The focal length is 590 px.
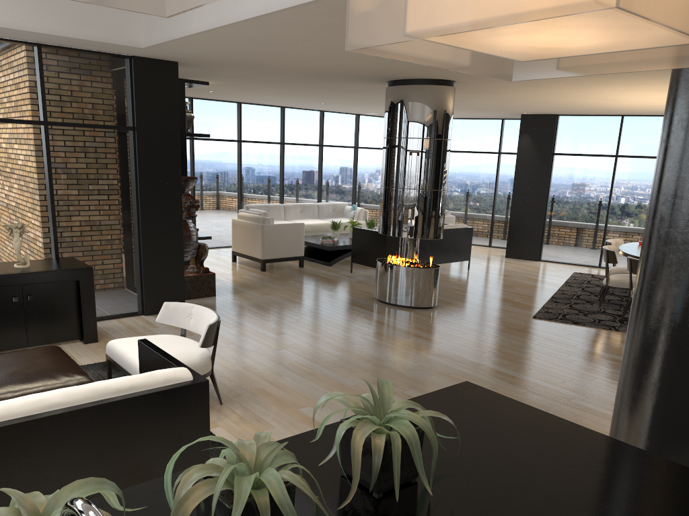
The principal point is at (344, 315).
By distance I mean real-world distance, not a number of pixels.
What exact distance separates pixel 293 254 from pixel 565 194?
5367mm

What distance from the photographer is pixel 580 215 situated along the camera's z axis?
11149 mm

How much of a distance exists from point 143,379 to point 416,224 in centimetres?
501

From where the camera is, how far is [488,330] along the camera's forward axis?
673 cm

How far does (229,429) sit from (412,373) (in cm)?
186

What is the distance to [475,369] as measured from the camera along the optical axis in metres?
5.45

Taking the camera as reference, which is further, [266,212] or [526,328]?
[266,212]

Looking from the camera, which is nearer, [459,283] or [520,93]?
[520,93]

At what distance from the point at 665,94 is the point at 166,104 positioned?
5965 millimetres

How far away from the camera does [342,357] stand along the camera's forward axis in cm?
563

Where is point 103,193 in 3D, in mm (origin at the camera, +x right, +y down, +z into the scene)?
(-2529, -1270, 6227)

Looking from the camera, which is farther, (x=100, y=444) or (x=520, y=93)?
(x=520, y=93)

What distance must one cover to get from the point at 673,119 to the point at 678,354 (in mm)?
962

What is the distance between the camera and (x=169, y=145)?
21.2 feet

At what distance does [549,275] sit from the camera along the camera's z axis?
33.5ft

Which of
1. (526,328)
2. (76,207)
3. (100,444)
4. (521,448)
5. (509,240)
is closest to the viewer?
(521,448)

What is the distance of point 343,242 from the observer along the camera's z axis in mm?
10585

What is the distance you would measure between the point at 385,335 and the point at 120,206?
316 cm

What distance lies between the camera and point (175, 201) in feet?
21.8

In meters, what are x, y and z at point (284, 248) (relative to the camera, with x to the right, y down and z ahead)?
(-0.98, -1.07, 9.63)

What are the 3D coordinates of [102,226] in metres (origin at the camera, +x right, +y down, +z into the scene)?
(-2.56, -0.94, 6.30)

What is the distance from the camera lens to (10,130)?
5.57 meters

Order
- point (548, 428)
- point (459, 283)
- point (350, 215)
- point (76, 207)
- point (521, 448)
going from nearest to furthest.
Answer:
point (521, 448), point (548, 428), point (76, 207), point (459, 283), point (350, 215)
